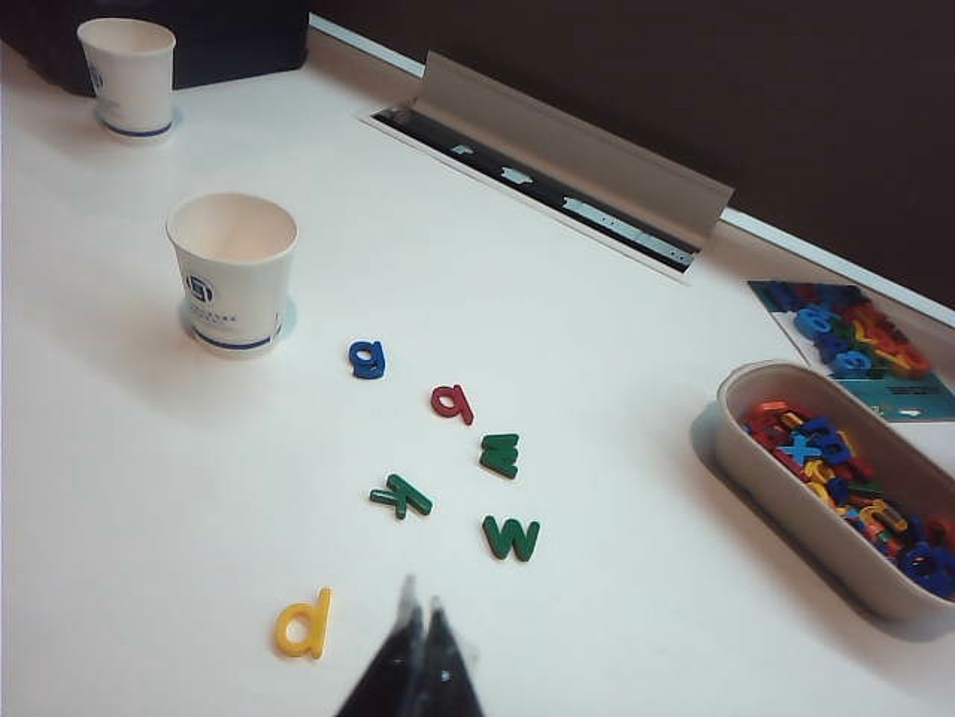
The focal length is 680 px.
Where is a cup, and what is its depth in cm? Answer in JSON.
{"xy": [233, 277], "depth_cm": 38.0}
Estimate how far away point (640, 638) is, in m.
0.355
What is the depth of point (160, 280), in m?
0.473
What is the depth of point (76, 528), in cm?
33.2
